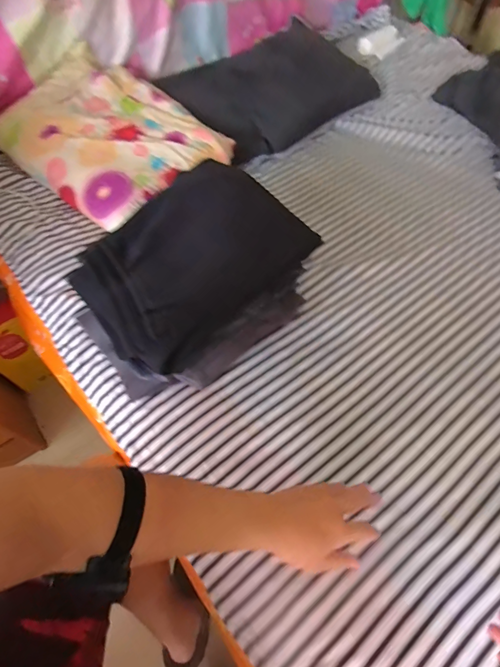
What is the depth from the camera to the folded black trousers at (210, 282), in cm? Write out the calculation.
Opposite edges: (116, 353), (283, 204)
Actual span parallel to the image plane ≈ 35.9 cm
Apparent span = √((283 − 116)² + (353 − 204)²) = 224 px
Focal length ≈ 360 px
Depth = focal length × actual span / apparent span = 360 × 35.9 / 224 = 57.7 cm
